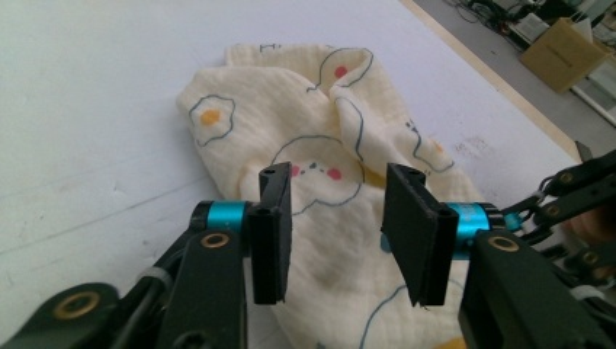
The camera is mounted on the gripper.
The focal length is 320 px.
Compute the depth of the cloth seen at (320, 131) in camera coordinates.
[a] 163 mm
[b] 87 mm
a
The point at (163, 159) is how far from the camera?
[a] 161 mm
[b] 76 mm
a
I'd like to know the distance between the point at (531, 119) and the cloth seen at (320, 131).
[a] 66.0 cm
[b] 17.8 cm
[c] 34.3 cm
c
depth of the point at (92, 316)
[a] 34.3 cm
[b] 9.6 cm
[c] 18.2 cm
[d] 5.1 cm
d
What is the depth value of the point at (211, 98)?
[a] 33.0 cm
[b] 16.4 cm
b
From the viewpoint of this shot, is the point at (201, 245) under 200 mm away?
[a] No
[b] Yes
b
